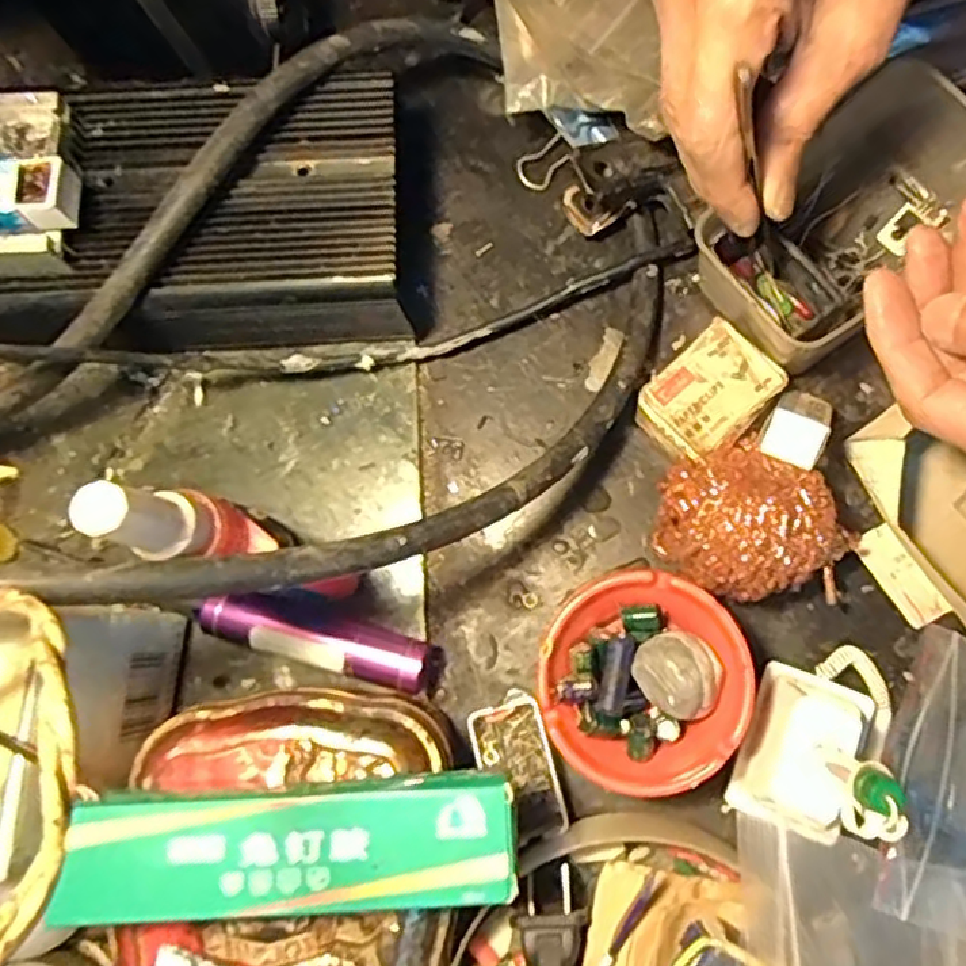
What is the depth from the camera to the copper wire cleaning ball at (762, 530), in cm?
33.4
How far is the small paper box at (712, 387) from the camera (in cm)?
36.6
